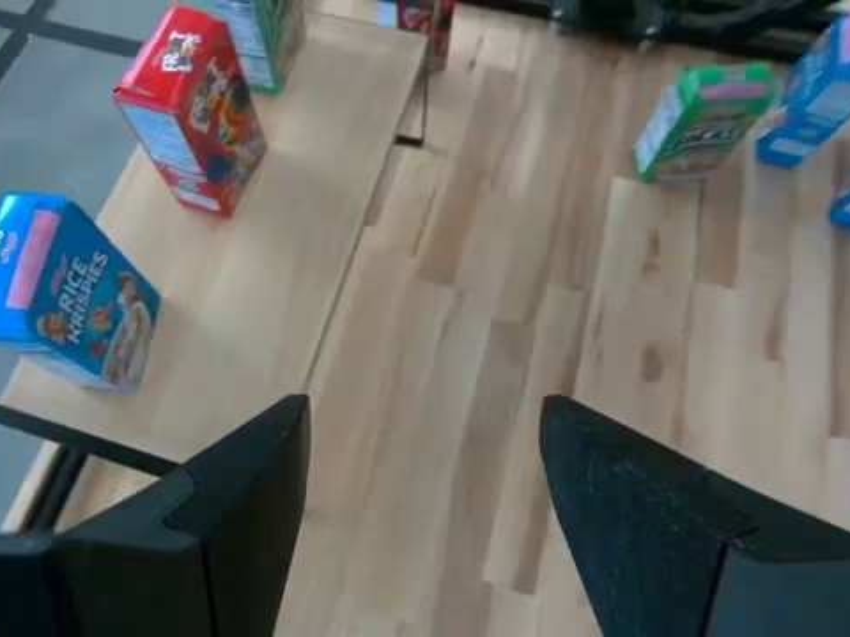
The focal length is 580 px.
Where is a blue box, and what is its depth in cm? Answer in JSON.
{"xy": [57, 291], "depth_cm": 29.5}
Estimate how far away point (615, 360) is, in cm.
53.3
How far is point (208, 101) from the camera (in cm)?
35.1
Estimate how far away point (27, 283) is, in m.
0.277
